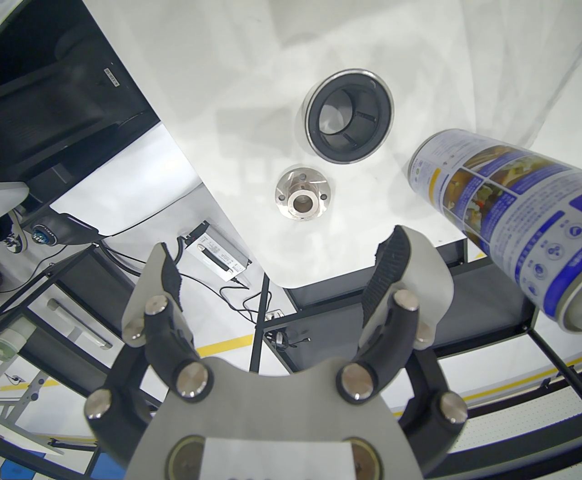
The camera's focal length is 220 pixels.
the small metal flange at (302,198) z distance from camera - 8.3 inches
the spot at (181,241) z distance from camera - 36.8 inches
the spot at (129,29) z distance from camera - 6.1 inches
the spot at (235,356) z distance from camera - 56.7 inches
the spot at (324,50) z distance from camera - 6.3 inches
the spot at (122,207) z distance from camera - 20.2 inches
